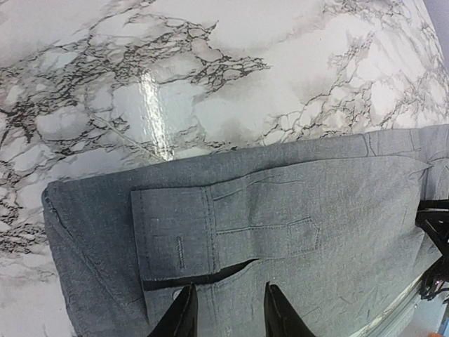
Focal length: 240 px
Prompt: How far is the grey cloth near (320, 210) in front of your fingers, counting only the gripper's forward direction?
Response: Roughly 103 mm.

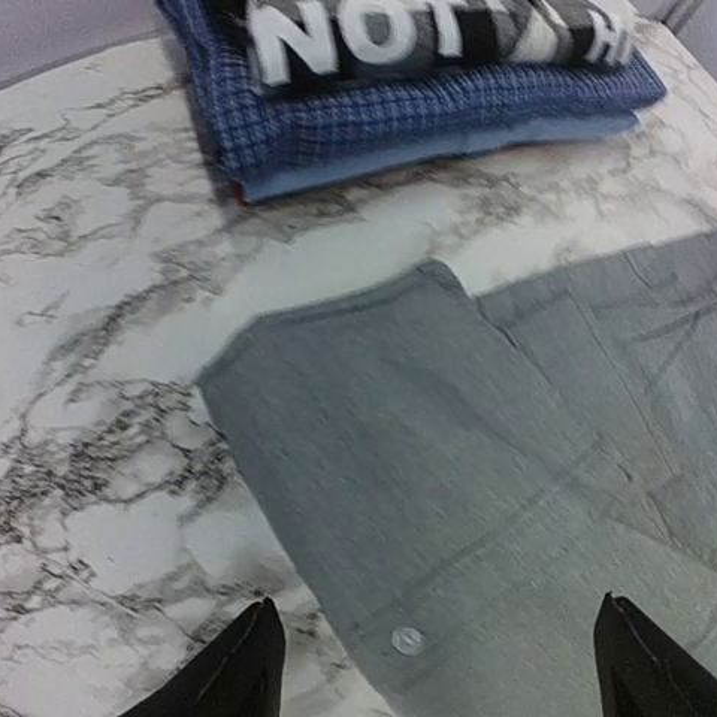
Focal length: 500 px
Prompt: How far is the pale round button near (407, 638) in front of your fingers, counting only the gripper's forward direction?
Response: Roughly 64 mm.

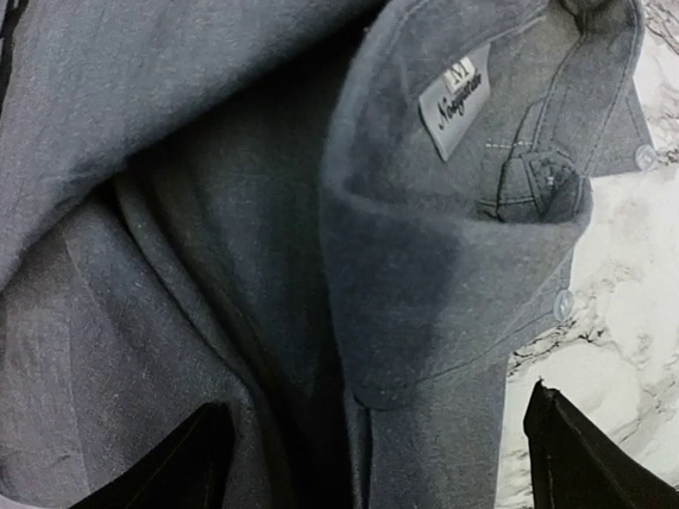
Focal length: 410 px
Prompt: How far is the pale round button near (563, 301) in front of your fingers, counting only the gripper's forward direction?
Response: Roughly 56 mm.

